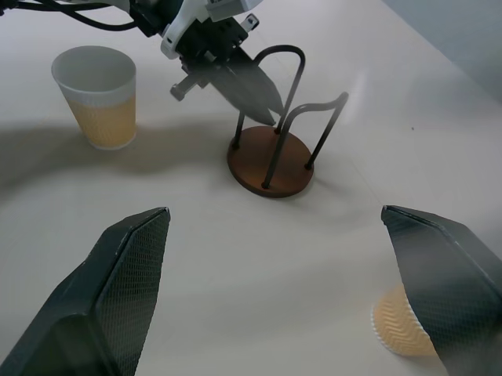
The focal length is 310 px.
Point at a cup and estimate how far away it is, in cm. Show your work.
Position in the image: (95, 76)
Edge pixels: (93, 46), (94, 146)
Apparent span = √((94 - 93)² + (146 - 46)²) = 100 px
Physical span ≈ 10.1 cm
Depth = focal length · physical span / apparent span = 310 · 10.1 / 100 = 31.3 cm
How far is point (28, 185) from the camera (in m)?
0.298
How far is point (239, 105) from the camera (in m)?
0.309
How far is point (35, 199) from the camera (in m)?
0.292
